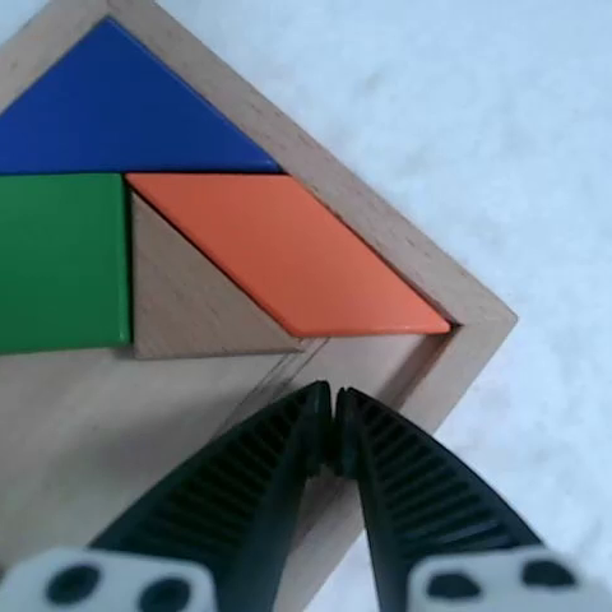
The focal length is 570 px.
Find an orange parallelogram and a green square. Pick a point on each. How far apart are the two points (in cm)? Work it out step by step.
Orange parallelogram: at (288, 256), depth: about 11.8 cm
Green square: at (24, 262), depth: about 10.9 cm
Difference in the image plane: about 4.9 cm
Depth difference = 11.8 - 10.9 = 0.9 cm
Distance = sqrt(difference in the image plane^2 + depth difference^2) = sqrt(4.9^2 + 0.9^2) = 5.0 cm
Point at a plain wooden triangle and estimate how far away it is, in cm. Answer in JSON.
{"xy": [184, 313], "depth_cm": 11.5}
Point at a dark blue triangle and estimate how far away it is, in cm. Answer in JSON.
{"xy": [102, 107], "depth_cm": 11.5}
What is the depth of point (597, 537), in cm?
13.0
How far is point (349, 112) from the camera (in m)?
0.130
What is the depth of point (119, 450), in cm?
11.5
